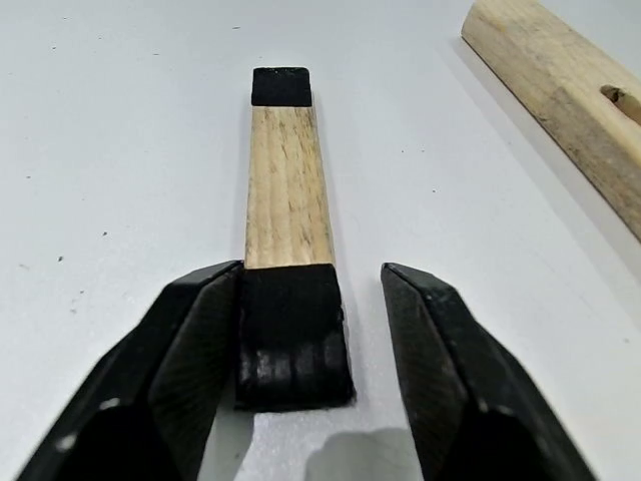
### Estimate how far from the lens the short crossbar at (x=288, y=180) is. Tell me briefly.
Maybe 4.1 inches.

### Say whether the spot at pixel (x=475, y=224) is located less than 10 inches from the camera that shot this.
Yes.

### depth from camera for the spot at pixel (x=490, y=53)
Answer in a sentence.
It's 6.0 inches away.

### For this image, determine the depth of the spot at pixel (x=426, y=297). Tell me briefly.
About 2.8 inches from the camera.

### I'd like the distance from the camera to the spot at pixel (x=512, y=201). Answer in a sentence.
It's roughly 4.4 inches from the lens.

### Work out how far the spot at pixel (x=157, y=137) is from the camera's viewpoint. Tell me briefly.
4.7 inches or so.

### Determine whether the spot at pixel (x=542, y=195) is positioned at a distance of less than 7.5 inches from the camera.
Yes.

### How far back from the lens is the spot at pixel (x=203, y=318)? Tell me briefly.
Depth: 2.7 inches.

